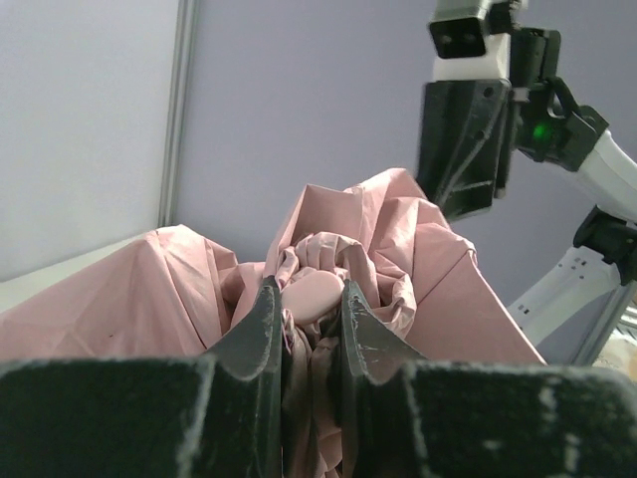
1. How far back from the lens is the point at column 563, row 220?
Roughly 768 millimetres
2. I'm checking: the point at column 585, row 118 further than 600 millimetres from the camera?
Nope
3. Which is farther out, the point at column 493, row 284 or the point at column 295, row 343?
The point at column 493, row 284
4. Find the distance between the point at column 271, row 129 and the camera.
Roughly 902 millimetres
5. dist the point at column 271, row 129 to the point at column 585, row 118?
Roughly 660 millimetres
